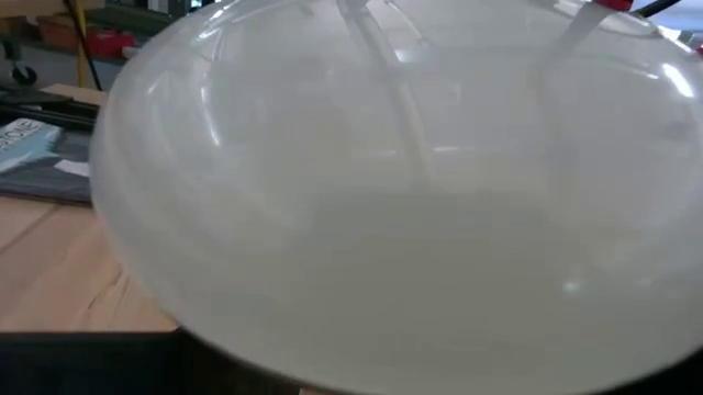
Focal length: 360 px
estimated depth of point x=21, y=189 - 34.1 centimeters
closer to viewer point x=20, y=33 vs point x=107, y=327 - Point x=107, y=327
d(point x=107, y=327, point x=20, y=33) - 234.9 centimeters
